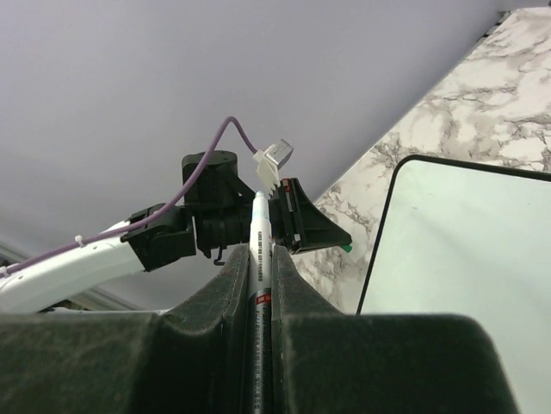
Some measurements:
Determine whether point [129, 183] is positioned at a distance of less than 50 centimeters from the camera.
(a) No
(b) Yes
(a) No
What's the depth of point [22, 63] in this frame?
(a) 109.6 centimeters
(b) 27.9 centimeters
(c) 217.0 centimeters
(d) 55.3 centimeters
(d) 55.3 centimeters
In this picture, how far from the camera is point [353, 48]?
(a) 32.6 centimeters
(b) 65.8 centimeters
(b) 65.8 centimeters
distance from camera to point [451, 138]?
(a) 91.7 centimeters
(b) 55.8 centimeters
(b) 55.8 centimeters
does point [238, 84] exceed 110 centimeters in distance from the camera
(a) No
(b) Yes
(a) No
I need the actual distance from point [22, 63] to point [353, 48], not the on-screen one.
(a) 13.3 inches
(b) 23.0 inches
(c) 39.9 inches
(b) 23.0 inches
